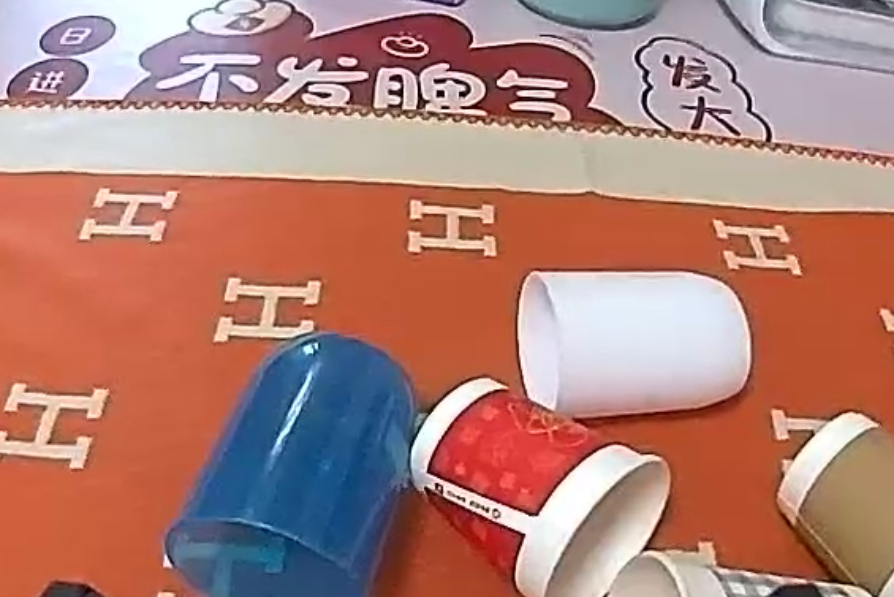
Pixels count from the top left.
Is the plain white cup located at 609,346 less than 4 centimeters wide from edge to edge? no
Tell me: right or left, which way does the plain white cup located at 609,346 have to move to be centred across the width of the photo? left
Considering only the vertical axis of the image, is the red printed paper cup located at 557,502 down or up from the plain white cup located at 609,346? down
